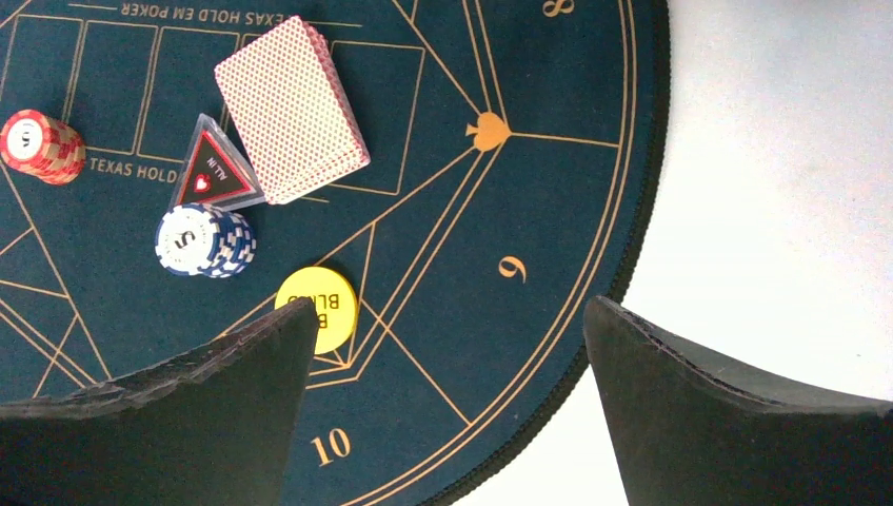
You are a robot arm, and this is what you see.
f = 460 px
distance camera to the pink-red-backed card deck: 26.5 cm.
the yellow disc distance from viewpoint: 26.2 cm.
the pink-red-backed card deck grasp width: 6.8 cm.
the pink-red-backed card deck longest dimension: 9.7 cm.
